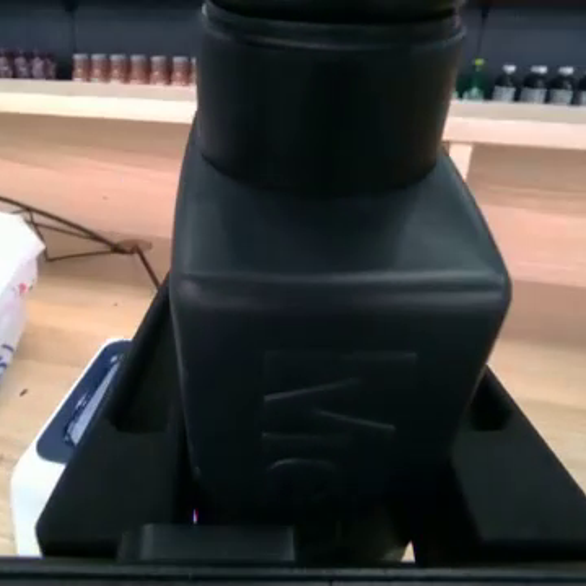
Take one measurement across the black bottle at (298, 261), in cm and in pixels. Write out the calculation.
True size: about 3.6 cm
Opposite edges: (173, 261), (502, 261)
Size in the image = 502 - 173 = 329 px
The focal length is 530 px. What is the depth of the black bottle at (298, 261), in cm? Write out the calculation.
Depth = focal length * true size / size in the image = 530 * 3.6 / 329 = 5.8 cm
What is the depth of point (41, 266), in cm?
56.2
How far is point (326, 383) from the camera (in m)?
0.062
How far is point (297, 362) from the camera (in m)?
0.060
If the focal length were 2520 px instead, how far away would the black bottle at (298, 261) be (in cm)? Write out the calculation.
Depth = focal length * true size / size in the image = 2520 * 3.6 / 329 = 27.6 cm
